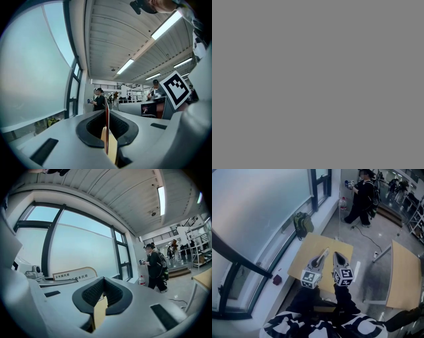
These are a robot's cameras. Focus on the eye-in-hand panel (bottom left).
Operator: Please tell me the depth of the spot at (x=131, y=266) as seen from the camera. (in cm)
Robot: It's roughly 202.7 centimetres from the lens.
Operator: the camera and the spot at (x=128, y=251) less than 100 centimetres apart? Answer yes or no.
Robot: No
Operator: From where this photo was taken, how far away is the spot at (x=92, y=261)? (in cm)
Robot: 102.8 centimetres.
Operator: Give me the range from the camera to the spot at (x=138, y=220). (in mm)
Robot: Around 1830 millimetres.
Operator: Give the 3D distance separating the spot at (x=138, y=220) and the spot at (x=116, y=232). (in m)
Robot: Close to 1.234 metres.
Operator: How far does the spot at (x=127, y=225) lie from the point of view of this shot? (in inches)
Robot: The spot at (x=127, y=225) sits about 80.3 inches away.
